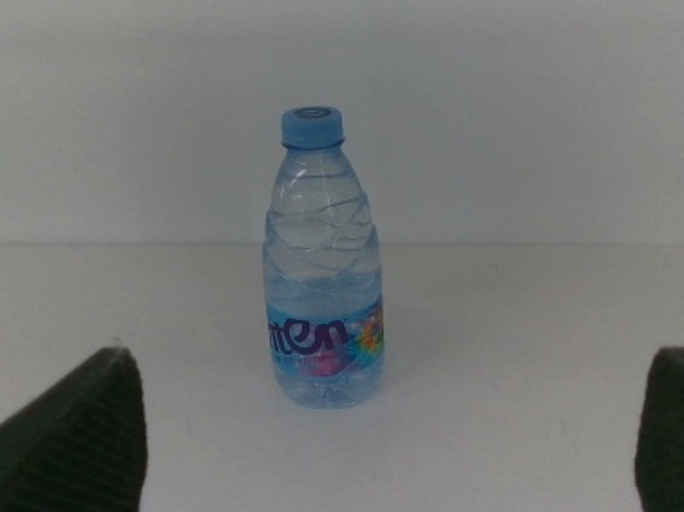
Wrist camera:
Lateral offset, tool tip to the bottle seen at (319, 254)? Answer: 2.2 centimeters to the left
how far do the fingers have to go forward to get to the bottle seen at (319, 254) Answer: about 28.8 centimeters
